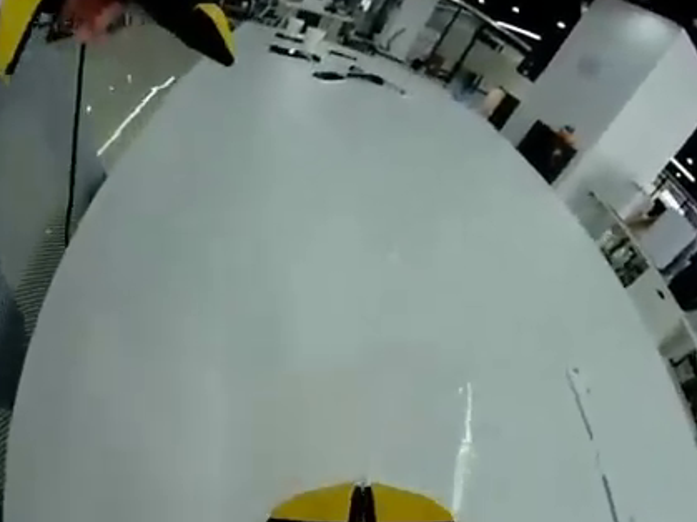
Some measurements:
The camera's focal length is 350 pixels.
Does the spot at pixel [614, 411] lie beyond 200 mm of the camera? yes
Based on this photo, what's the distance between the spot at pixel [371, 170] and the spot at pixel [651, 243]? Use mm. 2279 mm
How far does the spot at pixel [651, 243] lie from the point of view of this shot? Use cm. 169.9 cm
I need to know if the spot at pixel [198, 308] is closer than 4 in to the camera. no
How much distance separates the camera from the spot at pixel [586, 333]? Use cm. 48.8 cm
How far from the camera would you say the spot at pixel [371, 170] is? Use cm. 52.7 cm
